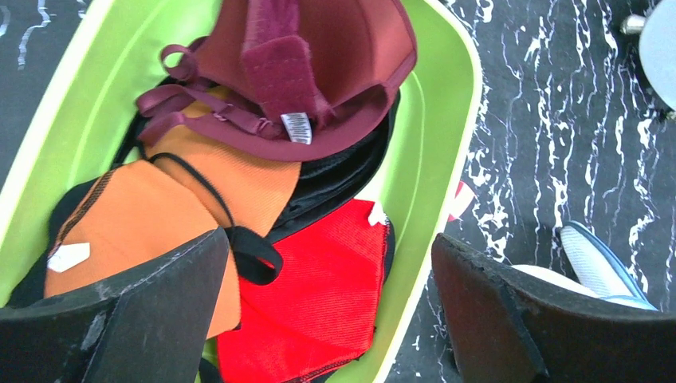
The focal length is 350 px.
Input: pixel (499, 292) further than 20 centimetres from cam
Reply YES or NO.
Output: NO
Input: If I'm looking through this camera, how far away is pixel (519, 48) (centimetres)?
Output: Depth: 41 centimetres.
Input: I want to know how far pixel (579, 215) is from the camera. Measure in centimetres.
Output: About 45 centimetres from the camera.
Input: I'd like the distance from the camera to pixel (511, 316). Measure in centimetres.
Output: Its depth is about 8 centimetres.
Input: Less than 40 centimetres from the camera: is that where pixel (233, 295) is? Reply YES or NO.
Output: YES
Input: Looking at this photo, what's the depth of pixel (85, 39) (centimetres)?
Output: 20 centimetres from the camera.
